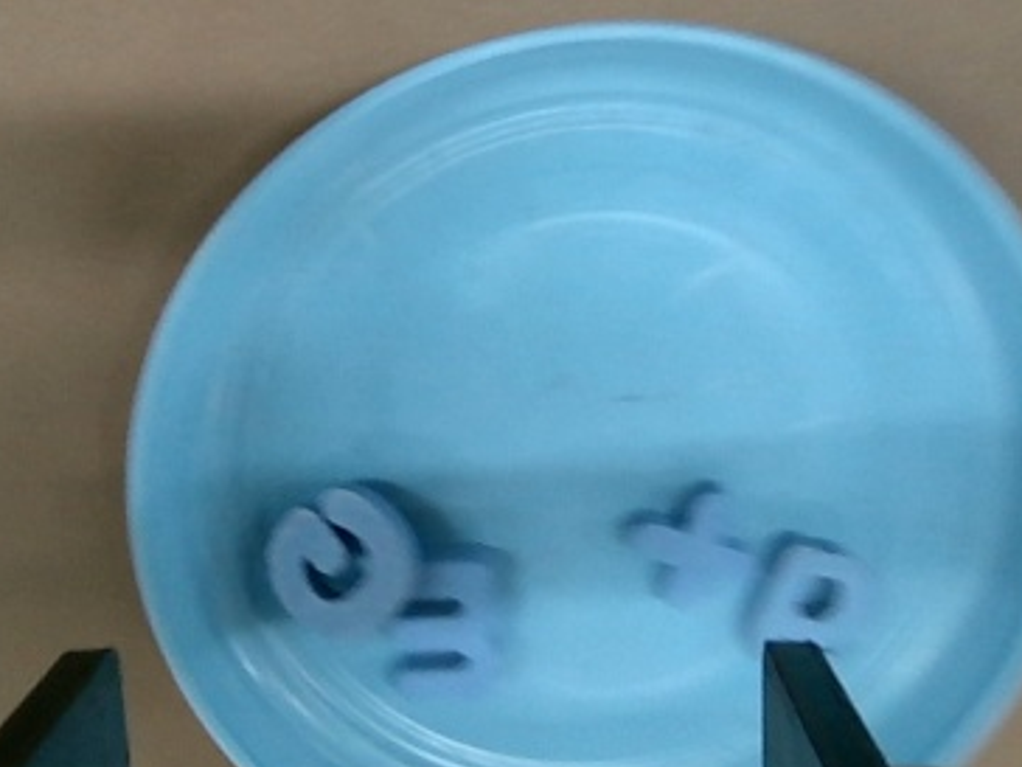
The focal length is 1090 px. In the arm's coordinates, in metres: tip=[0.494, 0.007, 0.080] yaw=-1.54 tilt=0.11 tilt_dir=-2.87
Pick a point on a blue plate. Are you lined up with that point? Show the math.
Blue plate: at (585, 273)
Spot straight below the gripper: (452, 464)
Error right in the picture ~ 0.029 m
Error up in the picture ~ 0.043 m
Picture right, in the arm's axes = (cos(yaw), sin(yaw)) = (cos(-1.54), sin(-1.54)) = (0.031, -1.000)
Picture up, in the arm's axes = (-sin(yaw), cos(yaw)) = (1.000, 0.031)
Move = error right * picture right + error up * picture up = 0.029 * (0.031, -1.000) + 0.043 * (1.000, 0.031) = (0.044, -0.028) m
Goal = tip + move = (0.494, 0.007) + (0.044, -0.028) = (0.538, -0.021) m
Distance to move = sqrt(0.044**2 + (-0.028)**2) = 0.052 m
Lined up (within 0.02 m)? 0.052 >= 0.02, so no
